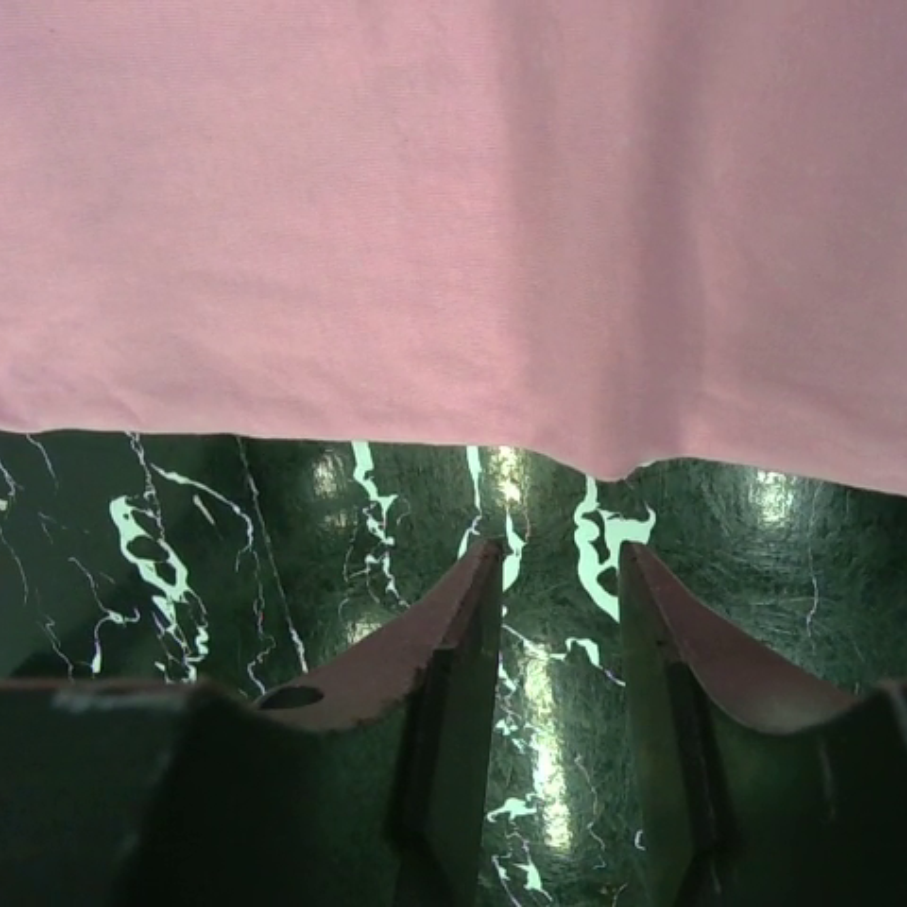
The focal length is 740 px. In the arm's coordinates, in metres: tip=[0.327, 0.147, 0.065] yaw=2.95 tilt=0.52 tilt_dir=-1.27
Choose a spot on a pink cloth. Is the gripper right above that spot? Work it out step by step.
Pink cloth: at (843, 240)
Spot straight below the gripper: (600, 480)
Offset right in the picture ~ 0.050 m
Offset up in the picture ~ 0.057 m
Picture right, in the arm's axes = (cos(yaw), sin(yaw)) = (cos(2.95), sin(2.95)) = (-0.982, 0.190)
Picture up, in the arm's axes = (-sin(yaw), cos(yaw)) = (-0.190, -0.982)
Move = offset right * picture right + offset up * picture up = 0.050 * (-0.982, 0.190) + 0.057 * (-0.190, -0.982) = (-0.060, -0.046) m
Goal = tip + move = (0.327, 0.147) + (-0.060, -0.046) = (0.267, 0.101) m
Distance to move = sqrt((-0.060)**2 + (-0.046)**2) = 0.076 m
Lined up (within 0.02 m)? 0.076 >= 0.02, so no
